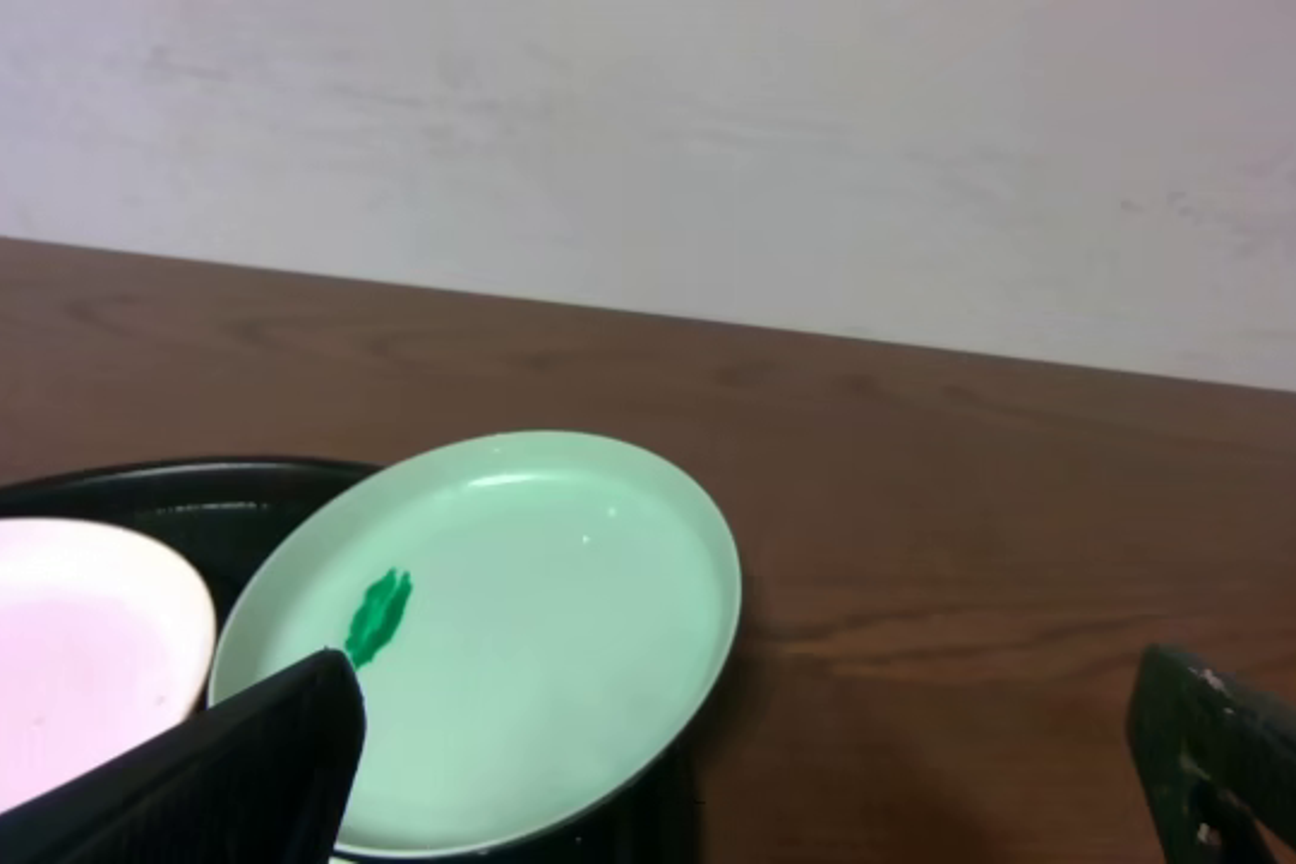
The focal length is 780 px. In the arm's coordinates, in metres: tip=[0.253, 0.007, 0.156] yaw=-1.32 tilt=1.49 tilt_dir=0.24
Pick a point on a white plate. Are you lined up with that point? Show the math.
White plate: pixel (66, 649)
Spot straight below the gripper: below the picture
Error right in the picture ≈ -0.226 m
Error up in the picture ≈ 0.134 m
Picture right, in the arm's axes = (cos(yaw), sin(yaw)) = (cos(-1.32), sin(-1.32)) = (0.248, -0.969)
Picture up, in the arm's axes = (-sin(yaw), cos(yaw)) = (0.969, 0.248)
Move = error right * picture right + error up * picture up = -0.226 * (0.248, -0.969) + 0.134 * (0.969, 0.248) = (0.074, 0.252) m
Goal = tip + move = (0.253, 0.007) + (0.074, 0.252) = (0.327, 0.259) m
Distance to move = sqrt(0.074^2 + 0.252^2) = 0.263 m
Lined up (within 0.02 m)? 0.263 >= 0.02, so no
